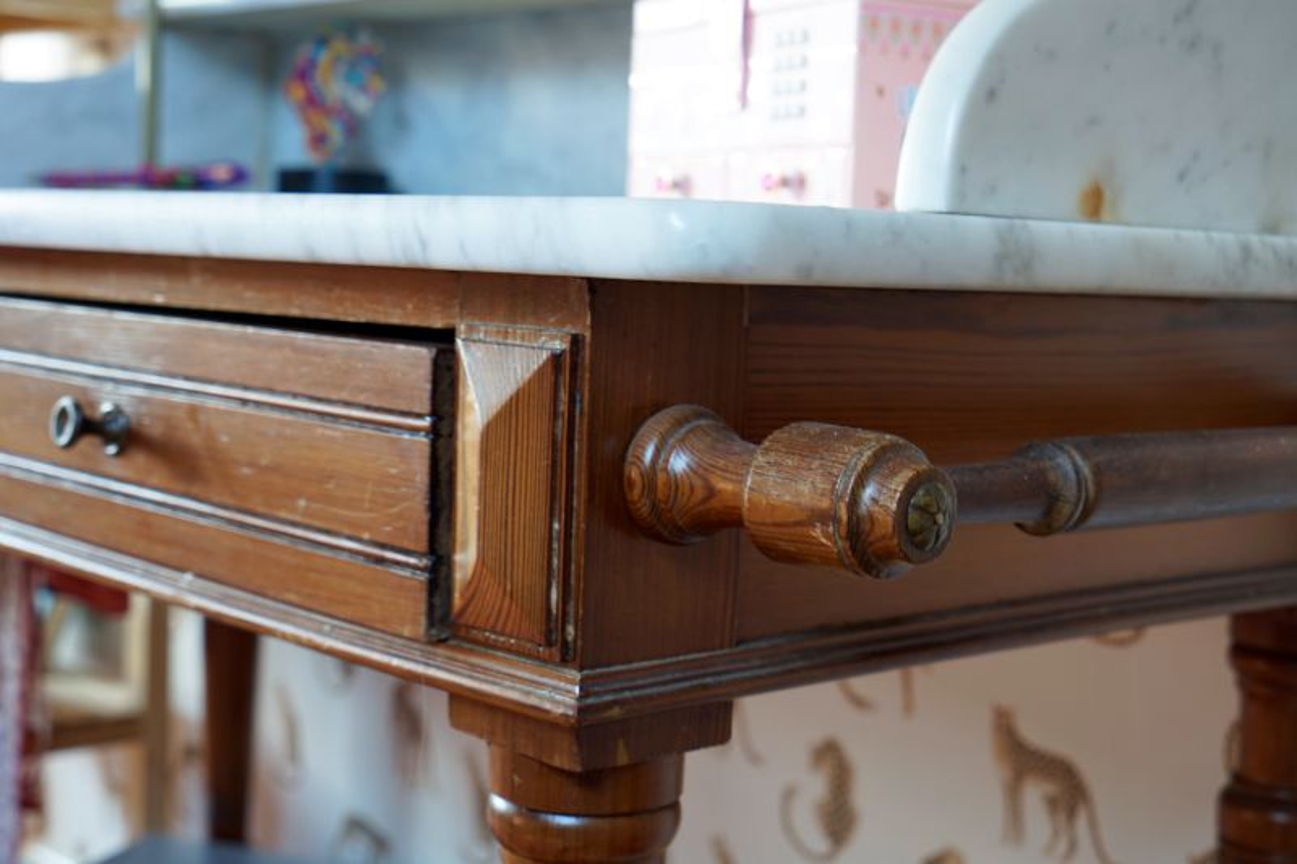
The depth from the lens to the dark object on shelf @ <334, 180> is 2.1 m.
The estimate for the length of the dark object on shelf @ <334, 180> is 0.1 m.
